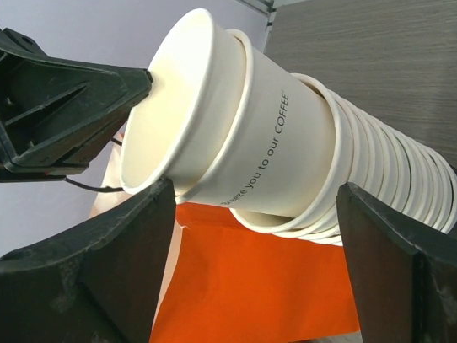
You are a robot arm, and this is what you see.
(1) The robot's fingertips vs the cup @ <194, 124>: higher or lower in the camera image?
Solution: Lower
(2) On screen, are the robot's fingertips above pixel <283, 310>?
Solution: Yes
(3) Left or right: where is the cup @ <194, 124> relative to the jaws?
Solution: Left
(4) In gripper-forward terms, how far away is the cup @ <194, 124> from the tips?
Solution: 1.1 centimetres
